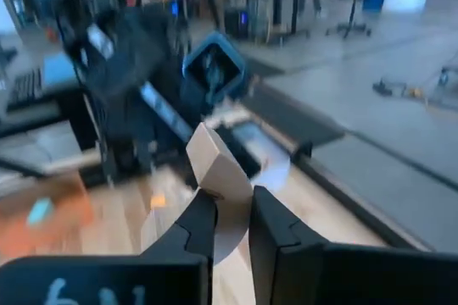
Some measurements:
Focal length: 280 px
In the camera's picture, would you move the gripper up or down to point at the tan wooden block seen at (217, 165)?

up

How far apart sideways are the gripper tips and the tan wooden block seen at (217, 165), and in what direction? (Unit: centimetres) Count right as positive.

-0.3

